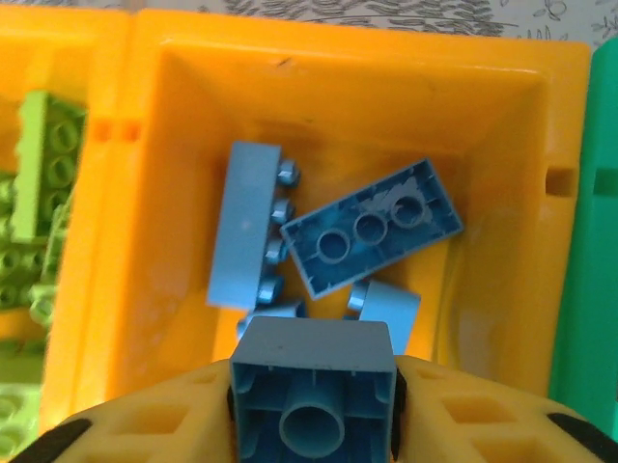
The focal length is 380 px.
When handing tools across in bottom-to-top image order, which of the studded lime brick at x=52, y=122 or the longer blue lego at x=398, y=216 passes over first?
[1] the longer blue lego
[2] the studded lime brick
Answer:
[1] the longer blue lego
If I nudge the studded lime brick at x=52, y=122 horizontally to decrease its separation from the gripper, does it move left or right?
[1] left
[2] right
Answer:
[2] right
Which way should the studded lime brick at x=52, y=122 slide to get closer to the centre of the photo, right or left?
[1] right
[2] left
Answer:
[1] right
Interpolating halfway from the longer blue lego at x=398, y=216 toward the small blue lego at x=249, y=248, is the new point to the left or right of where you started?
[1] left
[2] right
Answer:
[1] left
